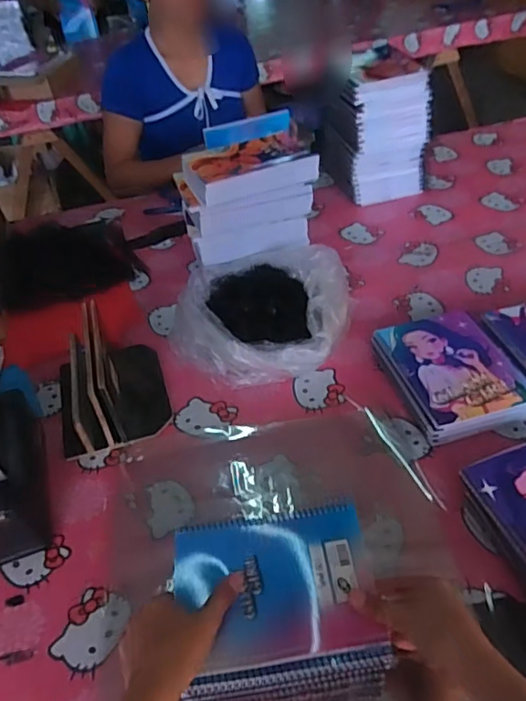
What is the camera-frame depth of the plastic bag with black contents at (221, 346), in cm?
86.7
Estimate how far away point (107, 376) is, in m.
0.719
